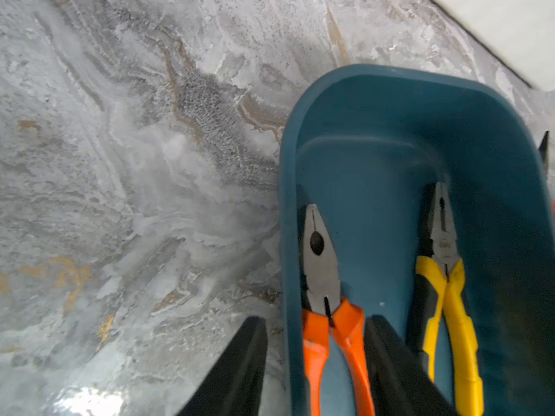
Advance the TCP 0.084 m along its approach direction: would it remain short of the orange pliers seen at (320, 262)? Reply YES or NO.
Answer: NO
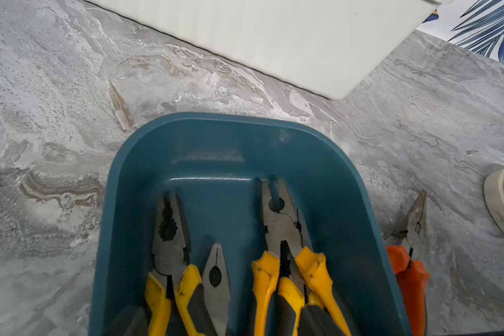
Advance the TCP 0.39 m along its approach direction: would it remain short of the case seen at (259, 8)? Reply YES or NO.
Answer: NO
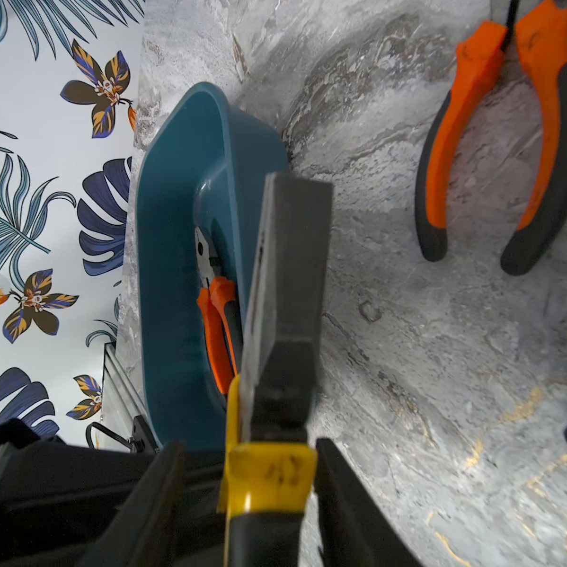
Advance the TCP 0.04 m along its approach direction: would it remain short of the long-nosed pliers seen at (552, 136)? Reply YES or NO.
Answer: YES
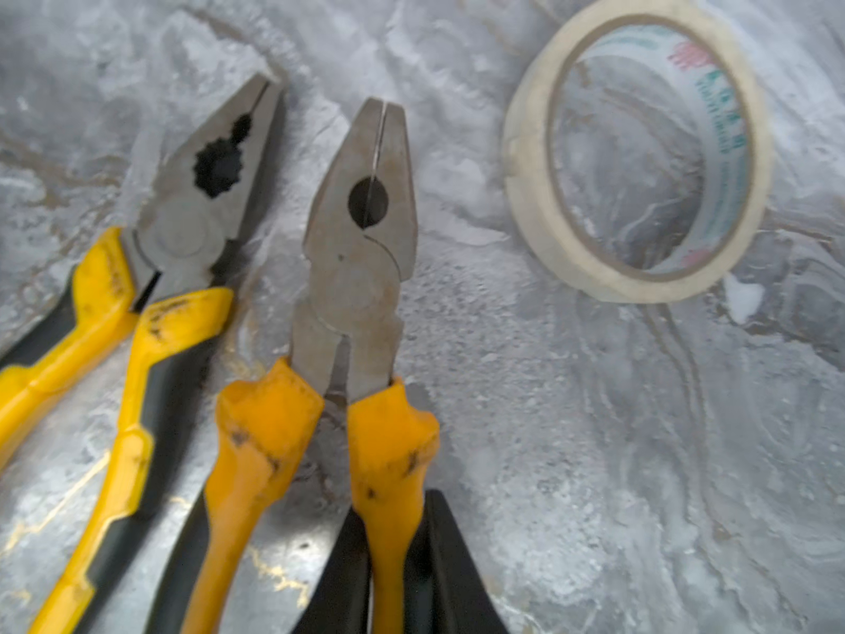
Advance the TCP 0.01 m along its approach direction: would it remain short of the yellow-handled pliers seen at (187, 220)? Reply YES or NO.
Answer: YES
